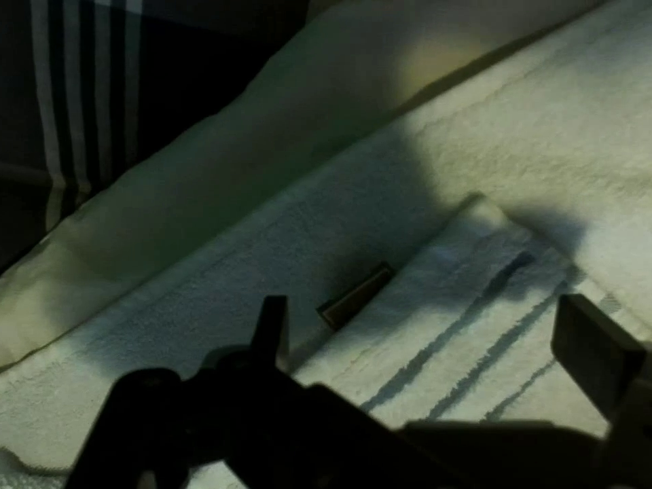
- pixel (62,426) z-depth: 22.2 centimeters
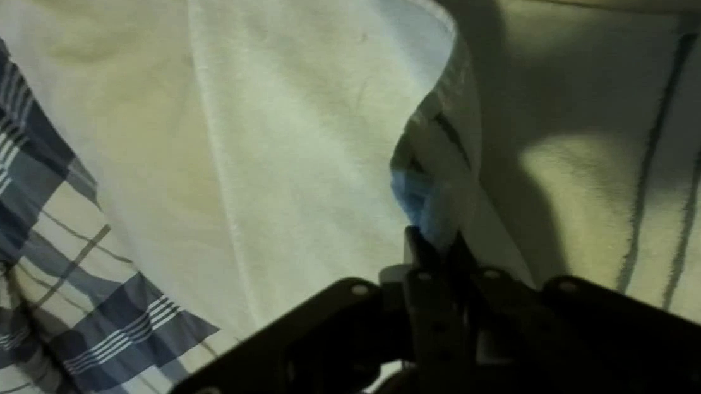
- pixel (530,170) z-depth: 26.2 centimeters
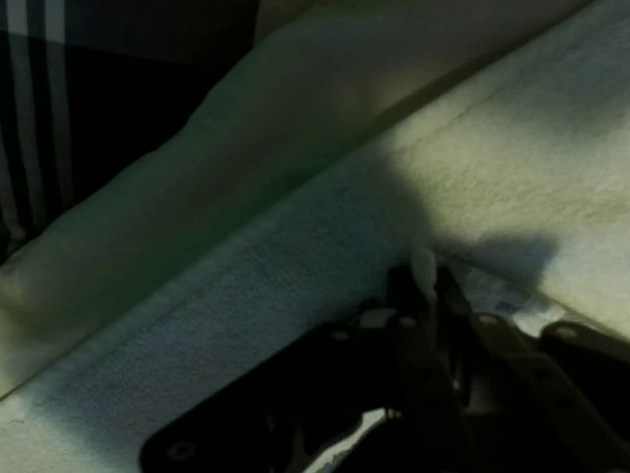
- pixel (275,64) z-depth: 15.2 centimeters
